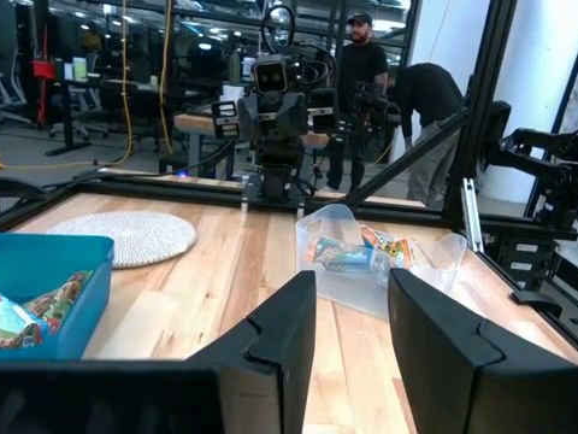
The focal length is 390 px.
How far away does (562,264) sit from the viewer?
8.345 ft

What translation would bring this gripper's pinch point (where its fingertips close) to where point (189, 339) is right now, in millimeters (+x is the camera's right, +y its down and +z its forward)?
(-114, 98, 274)

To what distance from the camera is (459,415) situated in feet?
0.20

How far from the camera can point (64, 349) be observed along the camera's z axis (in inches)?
11.46

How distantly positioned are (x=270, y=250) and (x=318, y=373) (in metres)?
0.27

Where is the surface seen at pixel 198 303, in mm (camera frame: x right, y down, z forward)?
(-100, 96, 443)

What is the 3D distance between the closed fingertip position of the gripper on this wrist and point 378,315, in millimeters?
365

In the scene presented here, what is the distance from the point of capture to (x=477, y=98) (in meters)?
0.69

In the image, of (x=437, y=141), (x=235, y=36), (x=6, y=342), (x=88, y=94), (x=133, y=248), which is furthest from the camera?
(x=88, y=94)

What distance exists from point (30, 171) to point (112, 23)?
5.392 ft

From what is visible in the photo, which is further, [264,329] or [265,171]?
[265,171]

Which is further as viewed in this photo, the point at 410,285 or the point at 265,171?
the point at 265,171

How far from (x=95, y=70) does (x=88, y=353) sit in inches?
164.95

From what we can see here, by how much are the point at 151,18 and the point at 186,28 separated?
0.34 metres

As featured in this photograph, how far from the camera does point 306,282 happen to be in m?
0.10

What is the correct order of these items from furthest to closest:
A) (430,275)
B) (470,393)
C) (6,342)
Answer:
1. (430,275)
2. (6,342)
3. (470,393)

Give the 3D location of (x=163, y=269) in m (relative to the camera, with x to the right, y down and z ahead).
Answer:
(-0.158, 0.067, 0.507)

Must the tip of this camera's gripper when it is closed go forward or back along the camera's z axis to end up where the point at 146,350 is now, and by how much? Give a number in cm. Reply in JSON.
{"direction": "forward", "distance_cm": 25.4}

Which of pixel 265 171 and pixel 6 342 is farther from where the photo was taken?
pixel 265 171

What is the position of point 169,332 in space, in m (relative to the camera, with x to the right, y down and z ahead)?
(-0.116, 0.113, 0.390)

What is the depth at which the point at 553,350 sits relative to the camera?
41.0 centimetres

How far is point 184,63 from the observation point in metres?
3.83

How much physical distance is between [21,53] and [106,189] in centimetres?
403.0

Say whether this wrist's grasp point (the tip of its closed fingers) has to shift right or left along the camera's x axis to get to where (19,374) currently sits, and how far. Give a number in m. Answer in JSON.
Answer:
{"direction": "left", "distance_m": 0.043}

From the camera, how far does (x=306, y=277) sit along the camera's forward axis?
0.10 m

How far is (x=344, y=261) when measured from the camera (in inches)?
19.63

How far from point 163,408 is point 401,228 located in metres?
0.75
